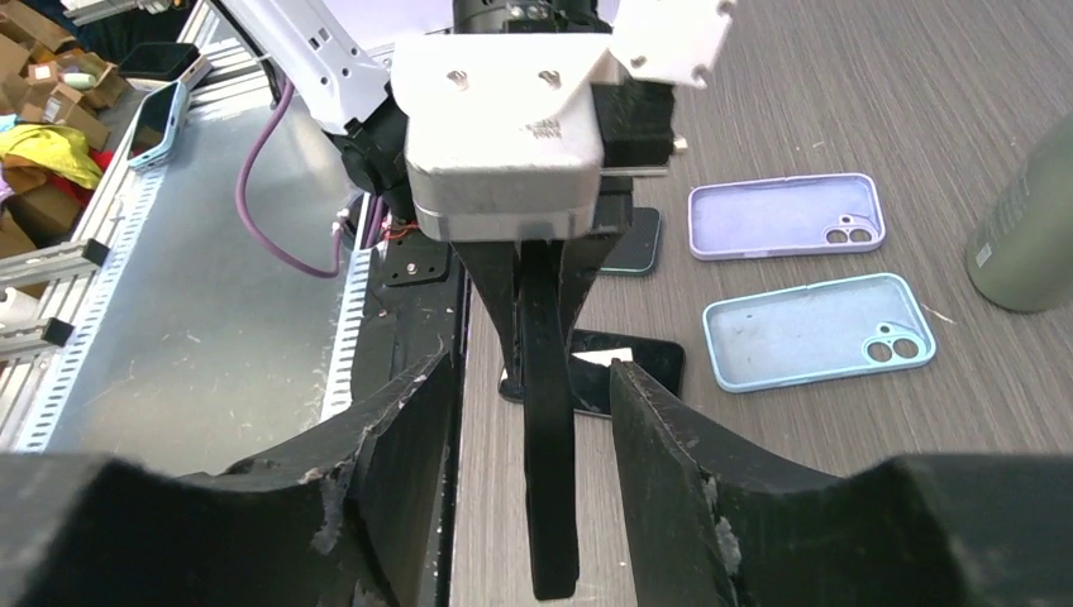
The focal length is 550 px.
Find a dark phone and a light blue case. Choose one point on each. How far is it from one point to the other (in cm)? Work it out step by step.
Dark phone: pixel (632, 259), depth ≈ 48.5 cm
Light blue case: pixel (833, 329), depth ≈ 41.4 cm
Offset across the image ≈ 15.3 cm
Depth offset = 48.5 - 41.4 = 7.1 cm
Distance = sqrt(offset across the image^2 + depth offset^2) = sqrt(15.3^2 + 7.1^2) = 16.9 cm
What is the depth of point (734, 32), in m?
0.597
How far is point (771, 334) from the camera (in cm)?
42.4
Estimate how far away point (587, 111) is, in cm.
11.7
